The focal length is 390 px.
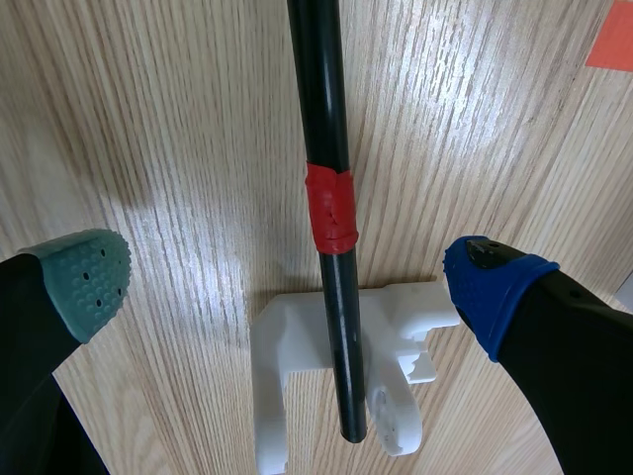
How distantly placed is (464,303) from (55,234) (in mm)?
131

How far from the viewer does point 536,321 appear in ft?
0.25

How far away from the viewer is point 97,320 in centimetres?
9.3

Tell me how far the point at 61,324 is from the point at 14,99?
0.214ft

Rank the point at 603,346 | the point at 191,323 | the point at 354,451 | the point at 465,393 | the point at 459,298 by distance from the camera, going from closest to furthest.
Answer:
the point at 603,346, the point at 459,298, the point at 191,323, the point at 465,393, the point at 354,451

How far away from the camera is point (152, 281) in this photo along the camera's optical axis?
14.9 centimetres

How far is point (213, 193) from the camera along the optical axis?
131 millimetres

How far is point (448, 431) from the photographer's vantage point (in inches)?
10.88

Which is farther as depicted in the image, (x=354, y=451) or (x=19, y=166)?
(x=354, y=451)

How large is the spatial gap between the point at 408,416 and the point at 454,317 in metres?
0.04

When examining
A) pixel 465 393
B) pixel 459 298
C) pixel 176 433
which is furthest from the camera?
pixel 465 393

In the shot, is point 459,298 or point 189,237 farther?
point 189,237

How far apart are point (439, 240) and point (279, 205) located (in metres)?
0.07

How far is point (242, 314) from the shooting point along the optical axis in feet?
0.55

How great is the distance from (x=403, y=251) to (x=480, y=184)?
4.0 cm

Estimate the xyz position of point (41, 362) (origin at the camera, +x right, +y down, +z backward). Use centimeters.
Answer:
(-5.7, 2.6, -7.8)

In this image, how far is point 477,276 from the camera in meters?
0.09

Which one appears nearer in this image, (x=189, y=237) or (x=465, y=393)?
(x=189, y=237)

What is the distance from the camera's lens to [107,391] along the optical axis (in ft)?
0.61

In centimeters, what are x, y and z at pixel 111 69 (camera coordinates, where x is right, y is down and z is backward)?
(-5.7, -4.5, -10.3)

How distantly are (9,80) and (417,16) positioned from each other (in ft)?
0.36

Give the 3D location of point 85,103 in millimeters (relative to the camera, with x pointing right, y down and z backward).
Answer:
(-66, -37, -107)

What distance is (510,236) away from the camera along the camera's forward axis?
0.17 m
